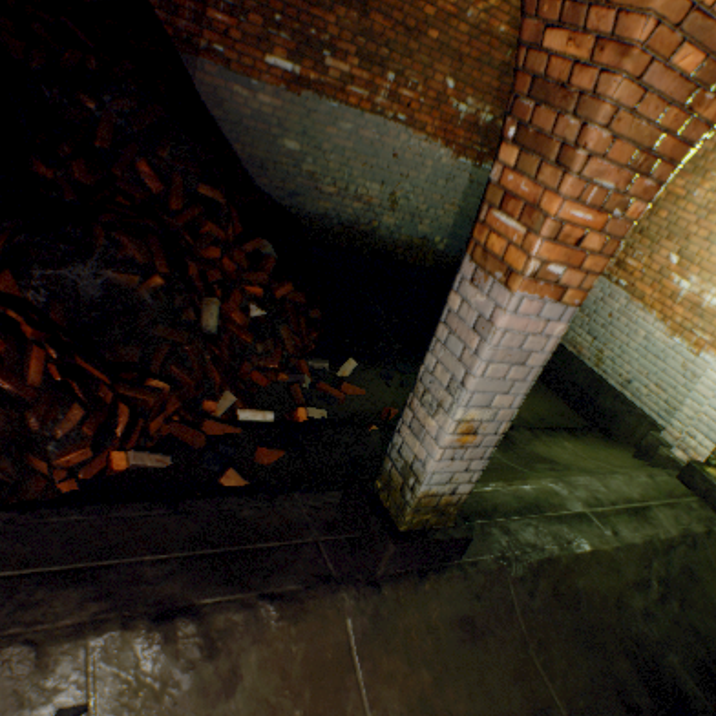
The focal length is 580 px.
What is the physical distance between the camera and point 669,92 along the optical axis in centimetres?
231

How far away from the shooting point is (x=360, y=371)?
6.69 meters

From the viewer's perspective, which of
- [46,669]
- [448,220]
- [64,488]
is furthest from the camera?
[448,220]

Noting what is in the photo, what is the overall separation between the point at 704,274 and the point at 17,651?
23.1 ft

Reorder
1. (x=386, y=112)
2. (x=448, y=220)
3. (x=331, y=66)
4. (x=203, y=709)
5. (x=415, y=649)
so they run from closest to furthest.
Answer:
(x=203, y=709), (x=415, y=649), (x=331, y=66), (x=386, y=112), (x=448, y=220)

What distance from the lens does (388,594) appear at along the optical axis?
3257 millimetres

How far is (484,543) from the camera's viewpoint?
12.8 feet

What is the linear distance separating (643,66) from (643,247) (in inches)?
220

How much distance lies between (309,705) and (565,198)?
2.65 metres

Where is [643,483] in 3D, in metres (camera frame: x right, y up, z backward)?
(2.85, -1.25, -5.46)

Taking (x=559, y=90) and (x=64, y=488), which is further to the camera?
(x=64, y=488)

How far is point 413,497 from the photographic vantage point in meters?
3.29

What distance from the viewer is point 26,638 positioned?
96.2 inches

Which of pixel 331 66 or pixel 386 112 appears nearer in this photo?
pixel 331 66

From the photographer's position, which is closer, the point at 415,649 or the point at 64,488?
the point at 415,649

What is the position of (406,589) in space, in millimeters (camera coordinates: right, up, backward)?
(297, -1385, -3328)

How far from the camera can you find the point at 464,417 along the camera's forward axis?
10.0 feet

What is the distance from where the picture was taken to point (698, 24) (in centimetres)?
213

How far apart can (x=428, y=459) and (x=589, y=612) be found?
1904 mm

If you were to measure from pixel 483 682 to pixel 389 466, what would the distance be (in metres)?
1.39

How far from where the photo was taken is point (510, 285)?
2.74 metres

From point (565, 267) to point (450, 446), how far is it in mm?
1101

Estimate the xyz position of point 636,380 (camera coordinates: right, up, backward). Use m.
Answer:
(3.50, -0.30, -7.04)
